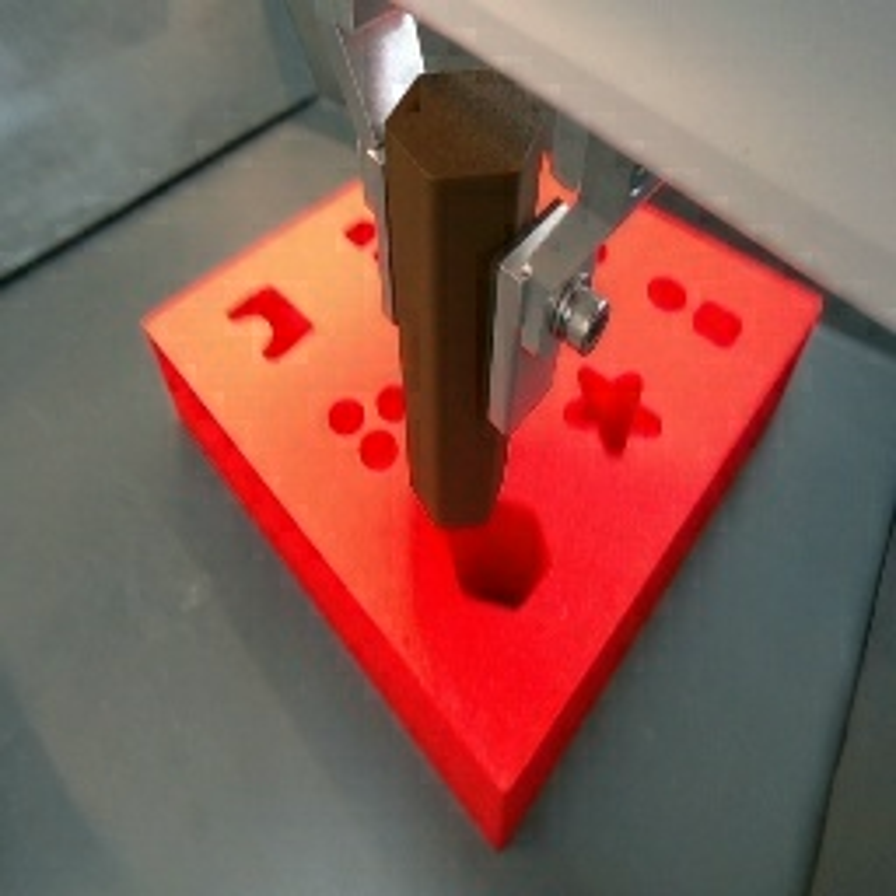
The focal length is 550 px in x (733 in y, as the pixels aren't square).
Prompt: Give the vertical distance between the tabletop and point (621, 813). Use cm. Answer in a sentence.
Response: It's 0.0cm up.

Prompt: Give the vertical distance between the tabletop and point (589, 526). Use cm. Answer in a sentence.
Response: It's 5.0cm up.

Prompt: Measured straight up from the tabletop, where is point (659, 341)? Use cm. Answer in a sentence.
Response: It's 5.0cm up.

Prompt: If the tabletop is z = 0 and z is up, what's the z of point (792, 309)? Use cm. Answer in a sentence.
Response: Its height is 5.0cm.

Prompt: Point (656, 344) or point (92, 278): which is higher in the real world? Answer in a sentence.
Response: Point (656, 344) is higher.

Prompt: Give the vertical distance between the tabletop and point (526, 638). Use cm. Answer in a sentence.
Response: Its height is 5.0cm.

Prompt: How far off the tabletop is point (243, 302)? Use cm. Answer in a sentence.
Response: It's 4.9cm up.

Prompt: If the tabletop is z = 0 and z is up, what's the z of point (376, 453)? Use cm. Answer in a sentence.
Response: Its height is 4.6cm.

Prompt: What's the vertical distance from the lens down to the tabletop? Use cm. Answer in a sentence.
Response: The camera is at 20.8cm.

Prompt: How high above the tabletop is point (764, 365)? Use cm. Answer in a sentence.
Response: Its height is 4.9cm.

